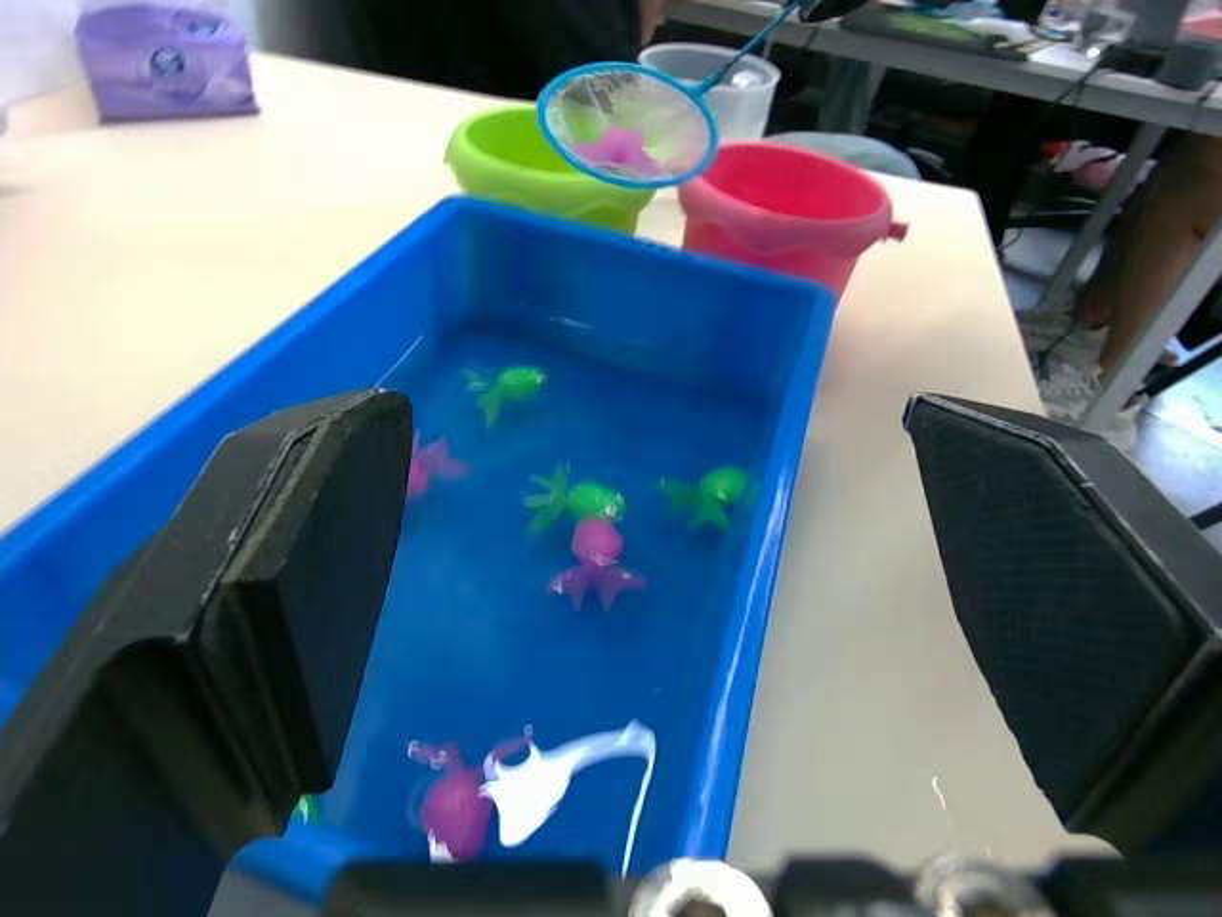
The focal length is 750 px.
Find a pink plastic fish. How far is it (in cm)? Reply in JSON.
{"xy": [596, 539], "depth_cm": 27.6}
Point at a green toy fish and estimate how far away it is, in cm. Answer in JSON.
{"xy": [718, 491], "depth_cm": 29.5}
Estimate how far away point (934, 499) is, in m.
0.094
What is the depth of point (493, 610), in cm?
25.3
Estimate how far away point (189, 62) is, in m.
0.599
